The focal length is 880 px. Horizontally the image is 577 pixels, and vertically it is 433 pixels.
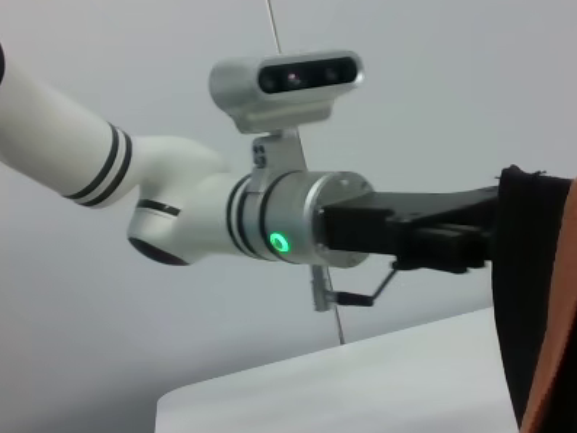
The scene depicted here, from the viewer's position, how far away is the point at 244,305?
852 millimetres

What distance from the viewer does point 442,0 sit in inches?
33.25

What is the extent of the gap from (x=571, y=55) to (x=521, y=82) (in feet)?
0.190

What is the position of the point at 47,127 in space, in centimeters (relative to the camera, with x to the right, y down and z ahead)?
(-14.8, -5.5, 54.9)

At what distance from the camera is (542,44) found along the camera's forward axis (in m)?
0.862

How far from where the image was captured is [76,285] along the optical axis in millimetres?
827

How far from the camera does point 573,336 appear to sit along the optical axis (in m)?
0.304

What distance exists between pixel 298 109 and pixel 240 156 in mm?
295

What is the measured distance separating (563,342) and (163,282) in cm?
57.8

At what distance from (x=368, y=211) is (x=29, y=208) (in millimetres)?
426

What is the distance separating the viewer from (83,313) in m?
0.831

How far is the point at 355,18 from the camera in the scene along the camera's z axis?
83.6 cm

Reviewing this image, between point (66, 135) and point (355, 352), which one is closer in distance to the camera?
point (66, 135)

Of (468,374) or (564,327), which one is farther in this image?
(468,374)

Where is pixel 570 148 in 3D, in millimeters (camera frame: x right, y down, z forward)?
(284, -68, 879)

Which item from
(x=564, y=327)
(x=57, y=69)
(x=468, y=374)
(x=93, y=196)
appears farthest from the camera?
(x=57, y=69)

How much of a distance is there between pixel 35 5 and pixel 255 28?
0.197m

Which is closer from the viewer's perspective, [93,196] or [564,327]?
[564,327]

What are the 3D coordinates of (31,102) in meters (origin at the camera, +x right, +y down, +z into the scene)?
(-0.155, -0.069, 0.538)

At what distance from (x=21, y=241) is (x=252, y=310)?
0.728ft

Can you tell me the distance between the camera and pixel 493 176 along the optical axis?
2.862ft

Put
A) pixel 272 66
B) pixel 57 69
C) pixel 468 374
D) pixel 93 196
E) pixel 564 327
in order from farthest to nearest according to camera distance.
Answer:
pixel 57 69, pixel 468 374, pixel 93 196, pixel 272 66, pixel 564 327

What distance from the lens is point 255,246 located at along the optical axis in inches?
22.20
